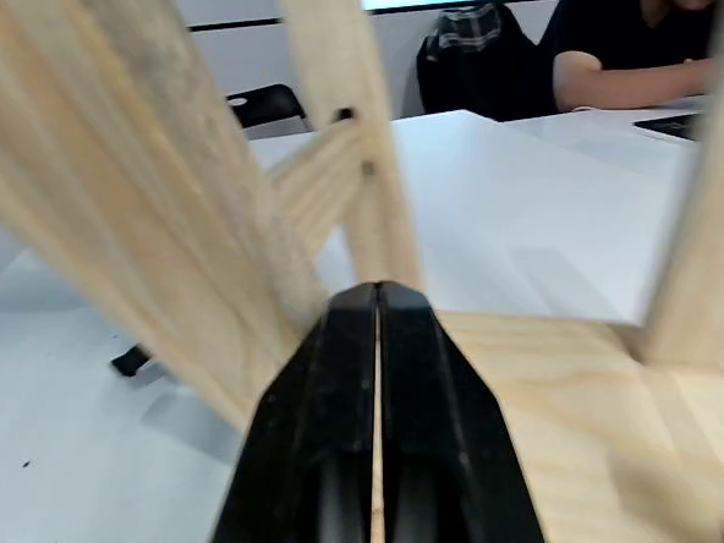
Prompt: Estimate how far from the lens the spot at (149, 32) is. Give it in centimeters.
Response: 7 cm.

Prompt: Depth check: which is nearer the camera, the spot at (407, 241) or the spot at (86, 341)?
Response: The spot at (407, 241).

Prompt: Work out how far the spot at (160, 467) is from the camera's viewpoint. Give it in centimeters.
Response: 18 cm.

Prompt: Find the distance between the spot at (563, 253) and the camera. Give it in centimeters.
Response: 31 cm.

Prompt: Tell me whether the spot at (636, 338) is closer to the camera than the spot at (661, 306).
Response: No.

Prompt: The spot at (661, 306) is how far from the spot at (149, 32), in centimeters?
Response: 21 cm.

